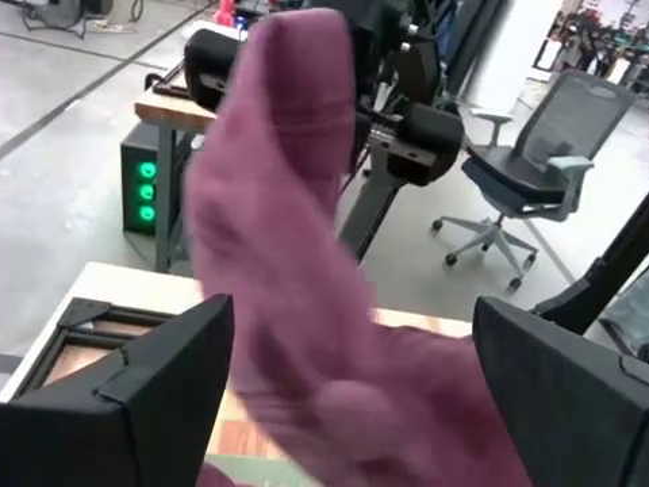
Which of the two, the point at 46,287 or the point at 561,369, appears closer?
the point at 561,369

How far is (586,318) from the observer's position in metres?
0.624

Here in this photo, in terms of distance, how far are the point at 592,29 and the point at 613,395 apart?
20.647 ft

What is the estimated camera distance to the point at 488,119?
271.1cm

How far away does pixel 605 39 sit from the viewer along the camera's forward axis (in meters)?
5.032

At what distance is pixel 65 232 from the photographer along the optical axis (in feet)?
6.788

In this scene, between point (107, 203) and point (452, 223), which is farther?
point (452, 223)

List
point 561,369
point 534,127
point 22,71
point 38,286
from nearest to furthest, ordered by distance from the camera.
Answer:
1. point 561,369
2. point 38,286
3. point 534,127
4. point 22,71

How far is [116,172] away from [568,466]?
2897mm

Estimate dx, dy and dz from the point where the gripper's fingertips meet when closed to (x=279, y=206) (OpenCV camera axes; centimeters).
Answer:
(-2.0, -3.0, 1.0)

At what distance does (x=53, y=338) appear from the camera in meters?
0.610

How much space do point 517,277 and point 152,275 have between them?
7.689 feet

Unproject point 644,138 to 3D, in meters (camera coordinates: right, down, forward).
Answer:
(3.511, -1.152, 4.844)

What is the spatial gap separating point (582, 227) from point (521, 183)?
1.430m

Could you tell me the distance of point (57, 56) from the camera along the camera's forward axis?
4.051 metres

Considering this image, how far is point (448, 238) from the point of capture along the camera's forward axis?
2.877m

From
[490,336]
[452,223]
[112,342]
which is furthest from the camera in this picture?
[452,223]

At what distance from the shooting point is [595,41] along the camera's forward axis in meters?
5.059

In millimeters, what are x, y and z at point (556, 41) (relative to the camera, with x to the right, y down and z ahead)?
(2692, -2351, 5117)

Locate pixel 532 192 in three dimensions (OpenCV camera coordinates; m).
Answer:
(1.125, -0.275, 2.393)

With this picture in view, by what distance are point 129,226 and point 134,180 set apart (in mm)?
266

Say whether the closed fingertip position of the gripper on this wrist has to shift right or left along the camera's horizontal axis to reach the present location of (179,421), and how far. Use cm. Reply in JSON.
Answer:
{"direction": "left", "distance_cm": 3.2}

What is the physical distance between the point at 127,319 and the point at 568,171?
2.285 meters

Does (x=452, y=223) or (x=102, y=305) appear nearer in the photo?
(x=102, y=305)

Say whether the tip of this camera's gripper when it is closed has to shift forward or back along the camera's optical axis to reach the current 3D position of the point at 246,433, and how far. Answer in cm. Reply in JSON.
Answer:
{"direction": "forward", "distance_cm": 47.1}

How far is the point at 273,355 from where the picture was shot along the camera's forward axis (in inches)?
4.83

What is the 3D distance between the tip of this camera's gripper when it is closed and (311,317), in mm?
14
